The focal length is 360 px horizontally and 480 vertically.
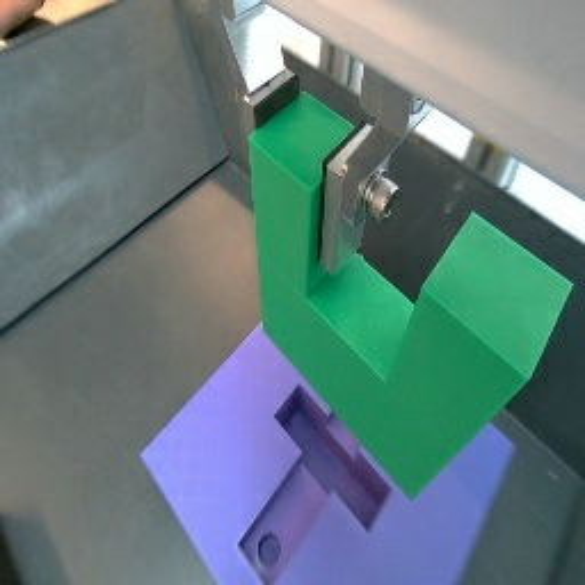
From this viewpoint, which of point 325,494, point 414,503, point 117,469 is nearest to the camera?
point 414,503

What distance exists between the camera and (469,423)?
4.43 inches

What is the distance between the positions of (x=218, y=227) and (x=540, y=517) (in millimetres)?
435

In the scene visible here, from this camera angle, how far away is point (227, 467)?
297 millimetres

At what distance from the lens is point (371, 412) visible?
15.8 centimetres

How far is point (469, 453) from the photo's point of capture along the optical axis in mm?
305

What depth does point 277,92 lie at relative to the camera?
0.420ft

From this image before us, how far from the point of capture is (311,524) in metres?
0.278

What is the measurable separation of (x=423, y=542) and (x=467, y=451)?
73 millimetres

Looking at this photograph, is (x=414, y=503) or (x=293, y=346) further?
(x=414, y=503)

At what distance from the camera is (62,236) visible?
1.452 feet

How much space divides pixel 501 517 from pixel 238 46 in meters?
0.376

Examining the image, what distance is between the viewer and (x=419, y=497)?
0.944 ft

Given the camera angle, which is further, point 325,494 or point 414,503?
point 325,494

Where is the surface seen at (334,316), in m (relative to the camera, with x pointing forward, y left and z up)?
(0.150, -0.020, -0.008)

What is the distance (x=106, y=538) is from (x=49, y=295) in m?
0.242

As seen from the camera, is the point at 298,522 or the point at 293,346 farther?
the point at 298,522

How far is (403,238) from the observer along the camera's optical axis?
40.0 cm

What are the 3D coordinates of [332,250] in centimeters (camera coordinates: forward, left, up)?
(13.0, -1.7, 1.1)

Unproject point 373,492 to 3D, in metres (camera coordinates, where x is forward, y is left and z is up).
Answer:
(0.319, -0.079, -0.135)

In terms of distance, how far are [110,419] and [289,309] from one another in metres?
0.286

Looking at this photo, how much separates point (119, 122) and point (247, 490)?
0.401 meters

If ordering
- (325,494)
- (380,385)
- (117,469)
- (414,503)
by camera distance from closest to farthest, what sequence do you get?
1. (380,385)
2. (414,503)
3. (325,494)
4. (117,469)
